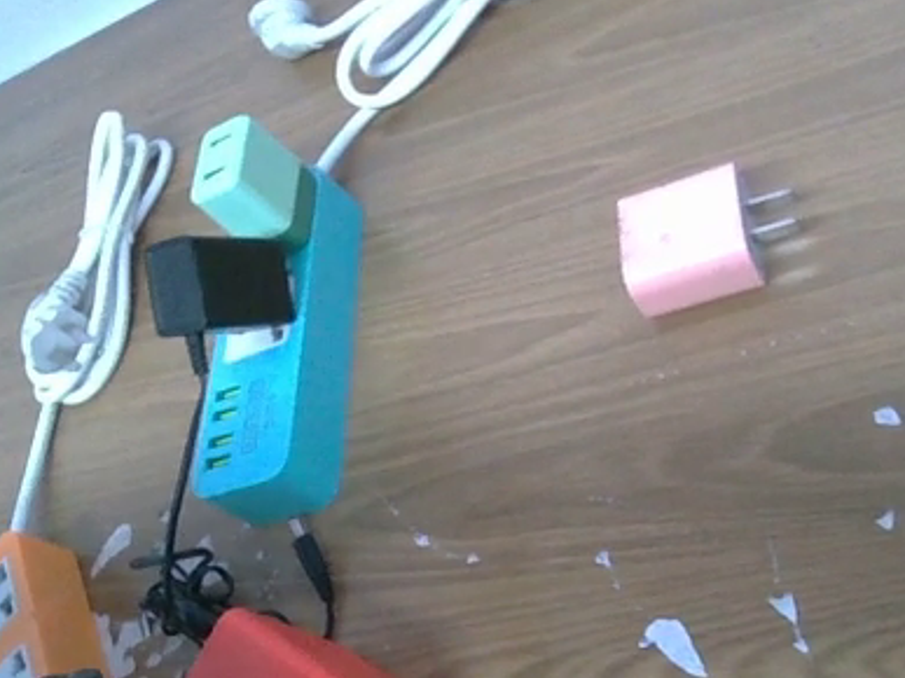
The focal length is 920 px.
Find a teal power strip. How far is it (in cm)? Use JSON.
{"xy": [267, 464], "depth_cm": 34.0}
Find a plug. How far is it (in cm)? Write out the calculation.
Pixel: (688, 234)
Edges: (689, 177), (724, 296)
Span in pixels = sqrt((724 - 689)**2 + (296 - 177)**2) = 124 px
Real span ~ 4.2 cm
Depth = focal length * real span / span in pixels = 920 * 4.2 / 124 = 31.2 cm
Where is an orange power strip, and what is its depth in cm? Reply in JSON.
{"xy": [19, 620], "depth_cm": 36.9}
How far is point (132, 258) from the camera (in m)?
0.510
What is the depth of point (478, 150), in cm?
40.9
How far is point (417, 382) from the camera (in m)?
0.366
